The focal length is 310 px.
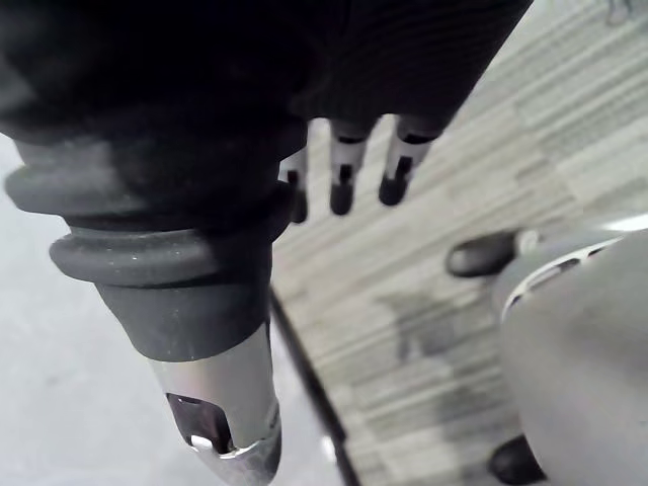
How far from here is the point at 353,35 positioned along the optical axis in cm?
6.5

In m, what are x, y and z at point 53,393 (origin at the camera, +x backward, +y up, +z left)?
(-0.290, -0.132, 0.250)

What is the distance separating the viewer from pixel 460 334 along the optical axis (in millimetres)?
572

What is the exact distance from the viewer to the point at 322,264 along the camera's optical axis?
68.1 cm

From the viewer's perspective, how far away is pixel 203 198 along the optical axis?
0.168 feet

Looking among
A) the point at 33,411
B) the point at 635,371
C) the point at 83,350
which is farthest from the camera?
the point at 83,350

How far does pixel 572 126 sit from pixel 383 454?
701mm

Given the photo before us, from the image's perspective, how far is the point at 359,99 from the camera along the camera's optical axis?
0.091 meters

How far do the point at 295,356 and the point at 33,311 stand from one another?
17.96 inches

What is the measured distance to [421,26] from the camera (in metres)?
0.066

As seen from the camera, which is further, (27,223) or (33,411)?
(27,223)

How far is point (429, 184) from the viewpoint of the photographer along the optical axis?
60.6cm

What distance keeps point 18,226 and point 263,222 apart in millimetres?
424

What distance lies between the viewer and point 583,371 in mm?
155

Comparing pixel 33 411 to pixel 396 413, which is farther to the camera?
pixel 396 413

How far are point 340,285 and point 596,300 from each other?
1.643 ft

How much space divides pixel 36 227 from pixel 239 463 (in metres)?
0.415

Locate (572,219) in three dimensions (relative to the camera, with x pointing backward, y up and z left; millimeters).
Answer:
(-519, 60, -438)

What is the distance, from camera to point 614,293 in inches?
6.58

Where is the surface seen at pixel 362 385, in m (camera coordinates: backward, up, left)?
(-0.636, -0.271, -0.099)

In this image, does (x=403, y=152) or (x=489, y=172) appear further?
(x=489, y=172)

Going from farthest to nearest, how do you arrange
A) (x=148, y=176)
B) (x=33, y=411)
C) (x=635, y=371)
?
(x=33, y=411)
(x=635, y=371)
(x=148, y=176)

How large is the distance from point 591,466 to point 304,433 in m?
0.501
